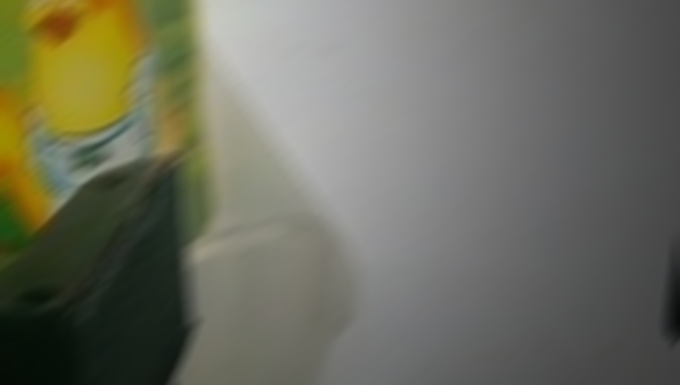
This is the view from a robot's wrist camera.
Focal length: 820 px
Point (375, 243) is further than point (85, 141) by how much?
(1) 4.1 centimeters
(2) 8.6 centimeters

2

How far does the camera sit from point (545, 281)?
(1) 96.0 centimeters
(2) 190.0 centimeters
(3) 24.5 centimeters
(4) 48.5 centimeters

3

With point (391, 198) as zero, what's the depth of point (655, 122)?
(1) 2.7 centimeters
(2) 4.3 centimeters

2

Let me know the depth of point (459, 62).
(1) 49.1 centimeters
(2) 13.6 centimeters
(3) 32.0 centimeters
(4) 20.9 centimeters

3

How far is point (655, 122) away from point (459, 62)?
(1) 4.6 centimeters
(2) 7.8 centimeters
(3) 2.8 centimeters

2

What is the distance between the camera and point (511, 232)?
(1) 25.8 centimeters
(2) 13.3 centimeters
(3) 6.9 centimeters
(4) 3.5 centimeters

1

